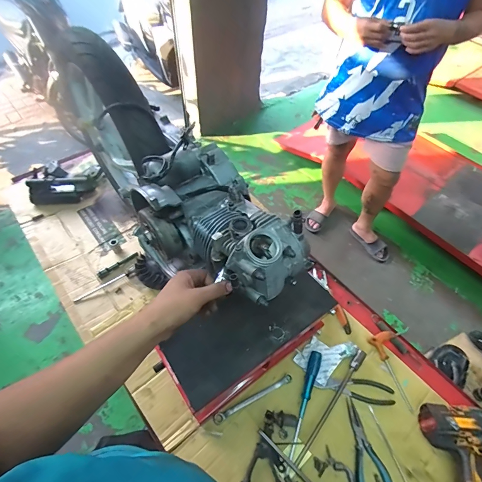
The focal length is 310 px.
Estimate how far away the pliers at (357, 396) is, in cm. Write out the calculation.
Edges: (328, 380), (395, 402)
True size parallel to the image plane ≈ 16.0 cm
Apparent size = √((395 − 328)² + (402 − 380)²) = 71 px
Distance from the camera = focal length × true size / apparent size = 310 × 16.0 / 71 = 69.9 cm
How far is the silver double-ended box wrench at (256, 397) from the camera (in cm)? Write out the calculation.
Edges: (213, 421), (291, 376)
True size parallel to the image plane ≈ 19.9 cm
Apparent size = √((291 − 213)² + (421 − 376)²) = 90 px
Distance from the camera = focal length × true size / apparent size = 310 × 19.9 / 90 = 68.5 cm
